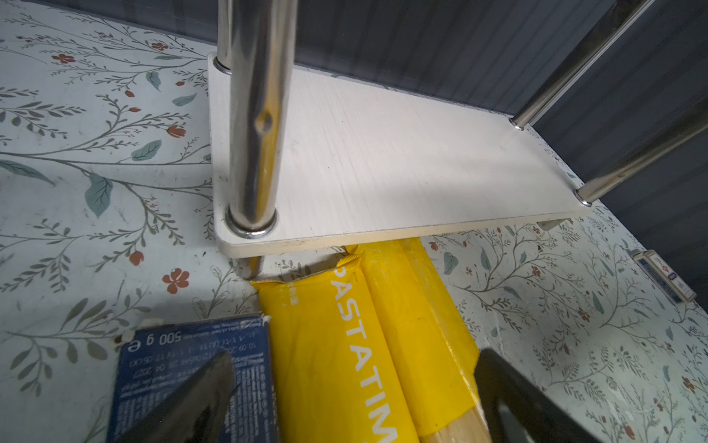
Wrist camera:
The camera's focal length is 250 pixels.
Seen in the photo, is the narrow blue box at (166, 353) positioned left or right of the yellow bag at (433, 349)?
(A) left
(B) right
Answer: A
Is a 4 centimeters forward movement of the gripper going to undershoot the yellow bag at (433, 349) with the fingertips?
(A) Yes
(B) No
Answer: A
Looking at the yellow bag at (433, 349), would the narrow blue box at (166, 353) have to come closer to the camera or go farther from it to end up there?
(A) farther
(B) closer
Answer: A
